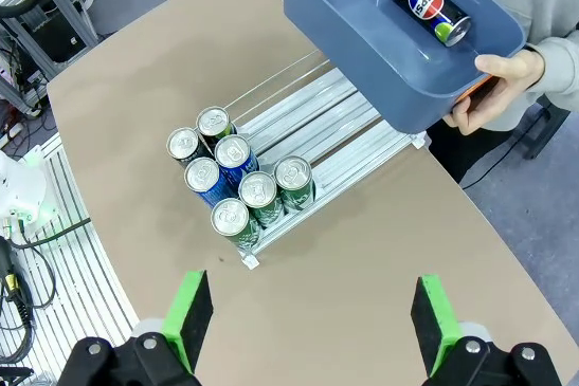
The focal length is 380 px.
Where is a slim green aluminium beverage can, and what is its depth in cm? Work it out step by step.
Location: (292, 172)
Opposite edges: (280, 188), (312, 178)
Size in the image = √((312 − 280)² + (188 − 178)²) = 34 px
Physical size ≈ 4.4 cm
Depth = focal length × physical size / size in the image = 380 × 4.4 / 34 = 49.2 cm
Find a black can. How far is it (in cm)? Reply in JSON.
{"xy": [448, 23], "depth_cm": 44.1}
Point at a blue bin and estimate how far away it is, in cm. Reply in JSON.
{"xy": [405, 58], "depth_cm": 48.7}
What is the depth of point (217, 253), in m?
0.626
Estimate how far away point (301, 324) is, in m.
0.579
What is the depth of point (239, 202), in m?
0.504
